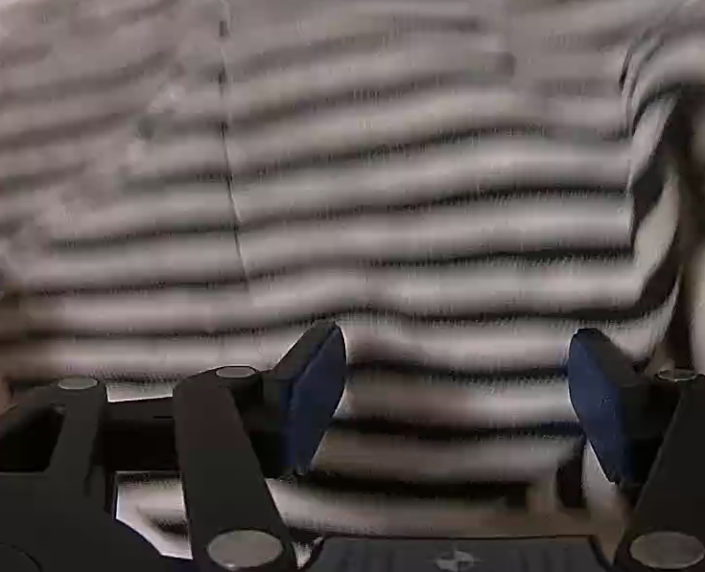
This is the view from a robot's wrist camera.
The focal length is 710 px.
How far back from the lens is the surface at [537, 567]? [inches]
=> 2.3 in.
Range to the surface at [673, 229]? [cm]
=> 17.1 cm.
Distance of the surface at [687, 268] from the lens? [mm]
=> 170 mm.
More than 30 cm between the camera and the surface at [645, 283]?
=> No.
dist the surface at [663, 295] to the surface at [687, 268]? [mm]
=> 10 mm.
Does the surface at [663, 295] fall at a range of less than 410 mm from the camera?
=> Yes.
